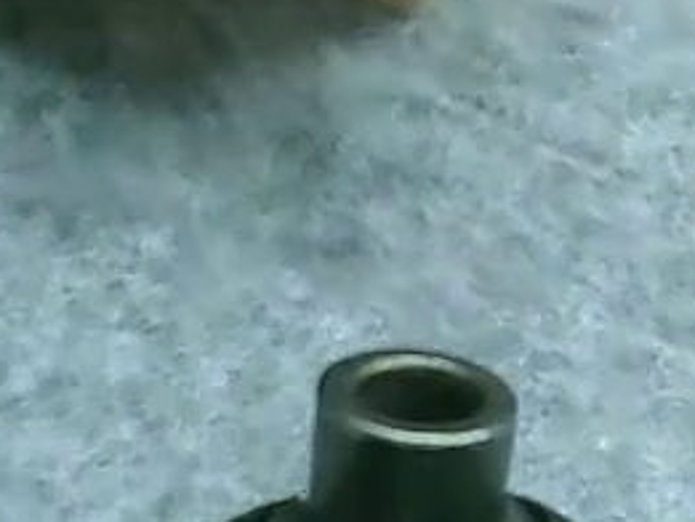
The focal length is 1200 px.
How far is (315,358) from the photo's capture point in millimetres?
183

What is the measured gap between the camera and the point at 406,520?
10.7 centimetres

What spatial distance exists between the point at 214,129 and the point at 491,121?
0.142ft

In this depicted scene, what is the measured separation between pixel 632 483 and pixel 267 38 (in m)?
0.090

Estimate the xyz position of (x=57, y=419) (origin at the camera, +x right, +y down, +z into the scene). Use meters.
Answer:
(-0.043, 0.024, 0.183)

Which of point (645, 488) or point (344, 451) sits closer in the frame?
point (344, 451)

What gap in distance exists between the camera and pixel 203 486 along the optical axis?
0.588ft

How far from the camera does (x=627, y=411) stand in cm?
17.8

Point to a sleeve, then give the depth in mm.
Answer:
(411, 435), 106 mm

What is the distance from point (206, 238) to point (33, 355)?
0.031 meters

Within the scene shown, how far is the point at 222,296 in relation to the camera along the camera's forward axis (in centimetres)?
18.5

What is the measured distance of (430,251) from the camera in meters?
0.185

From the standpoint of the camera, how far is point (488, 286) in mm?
184

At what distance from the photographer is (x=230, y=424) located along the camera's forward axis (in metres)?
0.181

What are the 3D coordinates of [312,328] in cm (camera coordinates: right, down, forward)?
(-0.5, 1.0, 18.4)

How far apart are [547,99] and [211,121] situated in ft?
0.173
